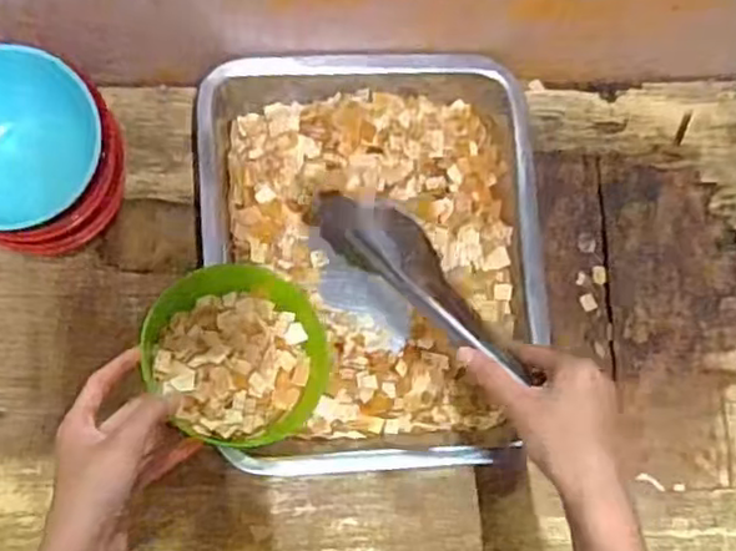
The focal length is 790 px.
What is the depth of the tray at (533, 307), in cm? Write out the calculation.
Opposite edges: (369, 52), (369, 475)
Physical size ≈ 31.3 cm
Size in the image = 475 − 52 = 423 px
Distance from the camera = focal length × physical size / size in the image = 790 × 31.3 / 423 = 58.5 cm
